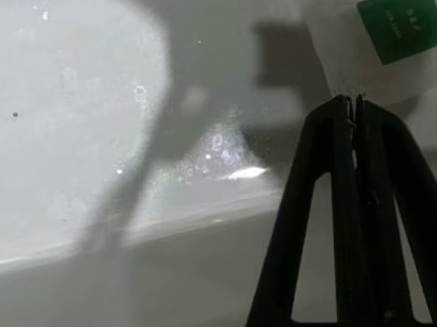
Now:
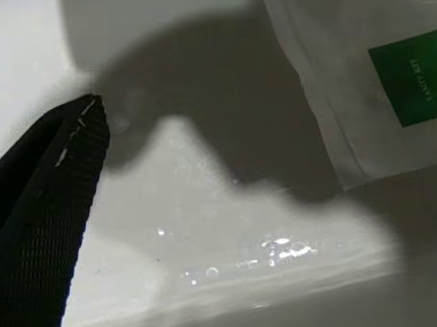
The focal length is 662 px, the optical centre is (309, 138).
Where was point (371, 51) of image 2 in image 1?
[358, 5]
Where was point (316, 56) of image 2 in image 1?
[320, 12]
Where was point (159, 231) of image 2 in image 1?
[205, 151]
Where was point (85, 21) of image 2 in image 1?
out of view
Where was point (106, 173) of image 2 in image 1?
[169, 103]
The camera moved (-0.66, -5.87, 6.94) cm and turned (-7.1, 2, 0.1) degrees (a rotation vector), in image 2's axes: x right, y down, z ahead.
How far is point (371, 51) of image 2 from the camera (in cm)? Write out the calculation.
In image 1: (358, 5)
Lens distortion: small
Corrected for the turn = (358, 5) rotated by (7.1, -2, -0.1) degrees = (336, -83)
Shift in y = -83 - 51 = -134 px
Pixels from centre = -83 - 138 = -221 px
Depth = (focal length × move down - pixels from centre × move ahead) / shift = (662 × (-5.87) - (-221) × 6.94) / (-134) = (-3885.94 - (-1533.74)) / (-134) = -2352.2 / (-134) = 17.6 cm
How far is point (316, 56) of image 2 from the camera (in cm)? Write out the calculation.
In image 1: (320, 12)
Lens distortion: small
Corrected for the turn = (320, 12) rotated by (7.1, -2, -0.1) degrees = (297, -76)
Shift in y = -76 - 56 = -132 px
Pixels from centre = -76 - 138 = -214 px
Depth = (focal length × move down - pixels from centre × move ahead) / shift = (662 × (-5.87) - (-214) × 6.94) / (-132) = (-3885.94 - (-1485.16)) / (-132) = -2400.78 / (-132) = 18.2 cm
